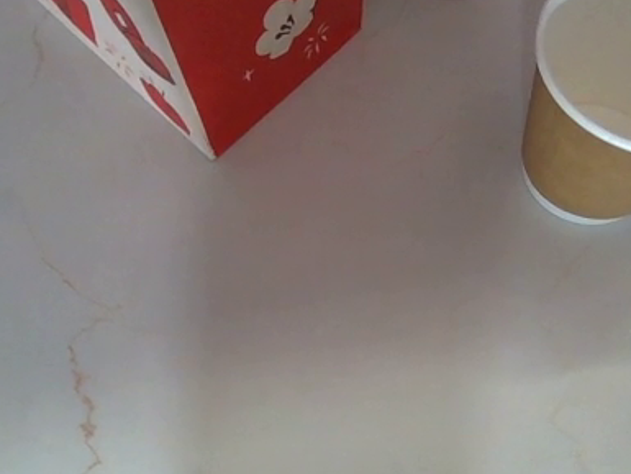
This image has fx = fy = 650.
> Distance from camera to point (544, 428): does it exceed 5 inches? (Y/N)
Y
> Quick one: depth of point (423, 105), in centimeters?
33.1 centimeters
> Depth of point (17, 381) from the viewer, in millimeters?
296 millimeters
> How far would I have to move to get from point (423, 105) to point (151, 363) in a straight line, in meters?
0.184 meters
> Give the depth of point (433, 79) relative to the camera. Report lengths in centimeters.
33.6 centimeters
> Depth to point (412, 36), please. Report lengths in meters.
0.347 meters
